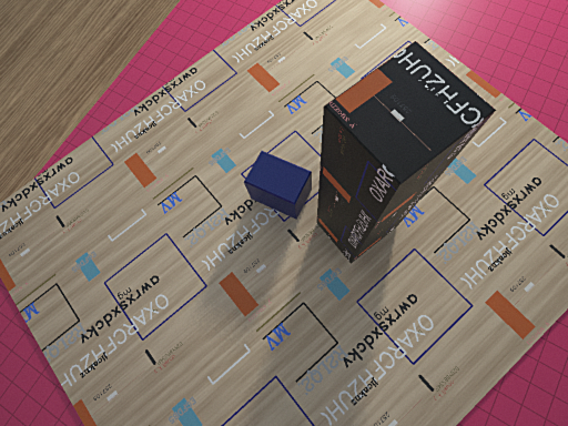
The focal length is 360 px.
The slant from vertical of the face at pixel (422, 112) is 90°.
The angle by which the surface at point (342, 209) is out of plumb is 0°.
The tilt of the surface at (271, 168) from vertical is 90°.
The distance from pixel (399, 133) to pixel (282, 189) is 16.8 centimeters.
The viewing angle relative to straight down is 18°.
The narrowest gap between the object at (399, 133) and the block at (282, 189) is 1.9 centimeters.
